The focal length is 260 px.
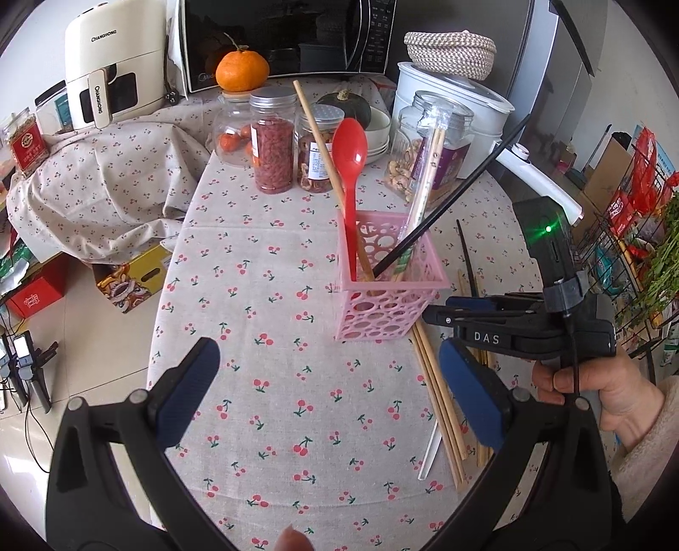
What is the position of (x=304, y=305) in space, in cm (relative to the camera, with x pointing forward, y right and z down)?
(26.0, -2.4, 3.9)

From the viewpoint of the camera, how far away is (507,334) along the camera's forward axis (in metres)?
0.130

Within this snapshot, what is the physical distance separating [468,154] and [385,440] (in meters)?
0.435

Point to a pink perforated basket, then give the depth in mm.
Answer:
(391, 297), 180 mm

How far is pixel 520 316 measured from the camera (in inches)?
5.68

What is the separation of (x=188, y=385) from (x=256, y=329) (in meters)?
0.166

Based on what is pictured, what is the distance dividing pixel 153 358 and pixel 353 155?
0.845ft

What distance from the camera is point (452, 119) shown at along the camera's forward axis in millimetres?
263

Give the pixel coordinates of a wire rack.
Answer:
[637, 237]

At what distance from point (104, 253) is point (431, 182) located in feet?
2.042

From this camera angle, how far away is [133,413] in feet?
0.173

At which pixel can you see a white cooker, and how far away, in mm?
(463, 98), 295 mm

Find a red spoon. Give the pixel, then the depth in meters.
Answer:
[350, 170], 0.181 meters

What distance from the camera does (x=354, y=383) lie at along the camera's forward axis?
0.705ft

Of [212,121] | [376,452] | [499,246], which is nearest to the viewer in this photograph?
[376,452]

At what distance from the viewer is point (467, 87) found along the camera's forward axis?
0.331 metres

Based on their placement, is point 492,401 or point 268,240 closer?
point 492,401

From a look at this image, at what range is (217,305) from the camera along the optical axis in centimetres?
24.9

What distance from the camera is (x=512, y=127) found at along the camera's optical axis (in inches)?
16.98

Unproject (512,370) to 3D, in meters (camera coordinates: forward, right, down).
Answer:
(0.222, 0.206, 0.117)

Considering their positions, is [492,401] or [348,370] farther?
[348,370]
